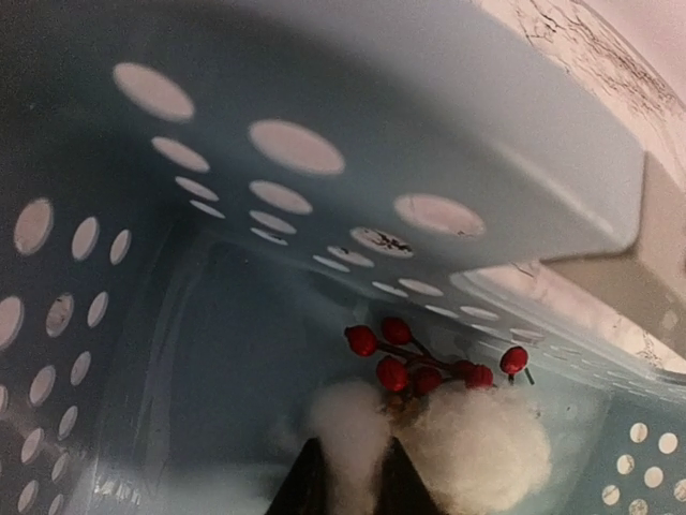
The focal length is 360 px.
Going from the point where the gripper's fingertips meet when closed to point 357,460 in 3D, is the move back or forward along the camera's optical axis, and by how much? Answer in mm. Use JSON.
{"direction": "back", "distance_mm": 17}

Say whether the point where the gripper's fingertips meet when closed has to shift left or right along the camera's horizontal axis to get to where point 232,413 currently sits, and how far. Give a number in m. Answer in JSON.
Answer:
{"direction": "left", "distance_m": 0.034}

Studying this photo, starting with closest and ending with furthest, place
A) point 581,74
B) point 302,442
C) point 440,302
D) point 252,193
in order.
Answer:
point 252,193
point 440,302
point 302,442
point 581,74

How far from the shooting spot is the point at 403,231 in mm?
43

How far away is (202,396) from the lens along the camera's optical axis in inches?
3.56

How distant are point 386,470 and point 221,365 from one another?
5.1cm

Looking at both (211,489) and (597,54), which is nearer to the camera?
(211,489)

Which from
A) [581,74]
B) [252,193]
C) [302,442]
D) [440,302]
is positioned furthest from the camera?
[581,74]

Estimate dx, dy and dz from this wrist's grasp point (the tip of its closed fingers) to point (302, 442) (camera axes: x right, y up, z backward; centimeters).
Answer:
(-1.5, 0.1, -0.3)

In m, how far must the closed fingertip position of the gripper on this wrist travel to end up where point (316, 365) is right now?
0.028

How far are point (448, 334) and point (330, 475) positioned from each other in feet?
0.174

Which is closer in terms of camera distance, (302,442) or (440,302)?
(440,302)

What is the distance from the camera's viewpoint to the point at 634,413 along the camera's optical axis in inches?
4.48

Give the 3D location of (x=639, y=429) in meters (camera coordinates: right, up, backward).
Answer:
(0.123, -0.070, -0.108)

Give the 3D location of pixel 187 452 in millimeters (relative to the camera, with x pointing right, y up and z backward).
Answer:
(-47, -55, -89)

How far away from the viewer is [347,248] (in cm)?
6.1

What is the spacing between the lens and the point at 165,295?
8.9cm

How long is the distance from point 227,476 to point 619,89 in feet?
0.809

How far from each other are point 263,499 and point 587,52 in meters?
0.240

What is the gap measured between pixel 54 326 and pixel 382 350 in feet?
0.260

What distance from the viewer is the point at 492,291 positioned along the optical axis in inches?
2.07

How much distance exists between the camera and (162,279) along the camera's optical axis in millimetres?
89

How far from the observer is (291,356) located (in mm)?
96

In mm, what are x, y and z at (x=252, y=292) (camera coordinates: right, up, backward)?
(-26, -7, -95)

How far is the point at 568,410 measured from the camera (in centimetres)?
12.0

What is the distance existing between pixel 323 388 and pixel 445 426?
0.035 metres
